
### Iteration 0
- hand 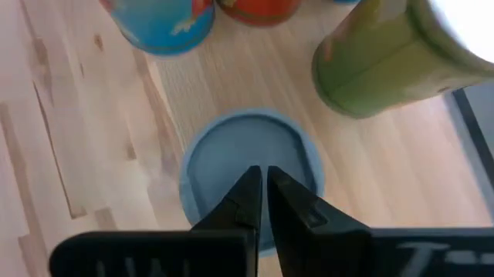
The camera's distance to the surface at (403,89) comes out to 11.9 cm.
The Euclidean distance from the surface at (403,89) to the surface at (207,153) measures 9.8 cm.
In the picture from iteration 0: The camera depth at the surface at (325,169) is 17.1 cm.

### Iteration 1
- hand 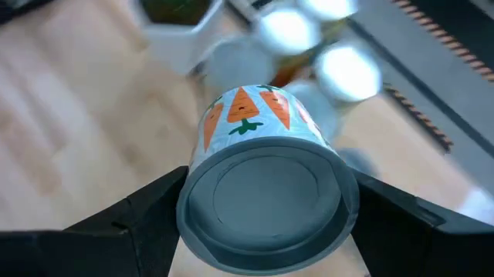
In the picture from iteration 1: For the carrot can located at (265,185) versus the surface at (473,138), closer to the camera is the carrot can located at (265,185).
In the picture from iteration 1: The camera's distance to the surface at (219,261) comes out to 9.5 cm.
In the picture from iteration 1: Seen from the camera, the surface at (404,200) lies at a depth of 7.3 cm.
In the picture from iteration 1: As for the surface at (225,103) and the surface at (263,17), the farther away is the surface at (263,17).
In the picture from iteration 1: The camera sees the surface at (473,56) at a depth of 161.1 cm.
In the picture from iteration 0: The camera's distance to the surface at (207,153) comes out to 11.0 cm.
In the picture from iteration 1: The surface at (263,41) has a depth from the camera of 25.2 cm.
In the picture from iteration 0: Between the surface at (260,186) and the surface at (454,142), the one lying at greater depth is the surface at (454,142).
